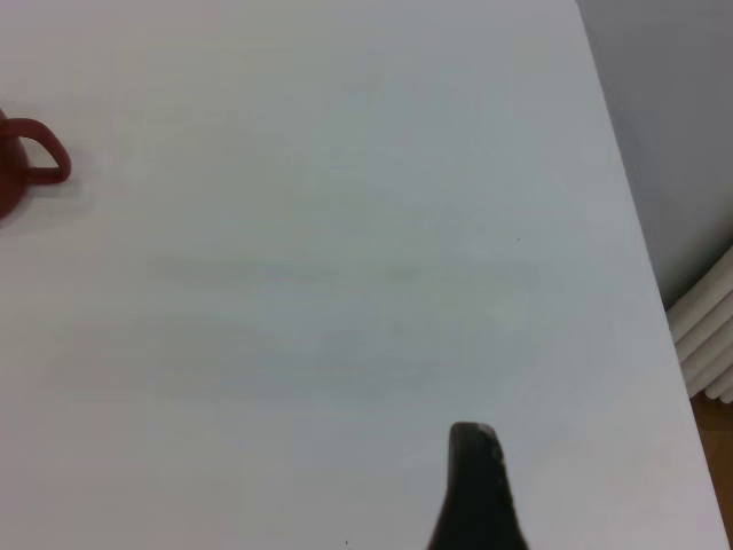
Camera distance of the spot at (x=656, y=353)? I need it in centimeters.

Approx. 53.3 centimeters.

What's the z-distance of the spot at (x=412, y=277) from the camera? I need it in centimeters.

Approx. 54.9 centimeters.

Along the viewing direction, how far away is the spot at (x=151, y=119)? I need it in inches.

Approx. 23.8 inches.

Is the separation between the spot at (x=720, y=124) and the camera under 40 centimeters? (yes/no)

No.

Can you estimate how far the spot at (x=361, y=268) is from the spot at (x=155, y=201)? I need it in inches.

Approx. 6.9 inches.

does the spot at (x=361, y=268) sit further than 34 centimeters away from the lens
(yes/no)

Yes.

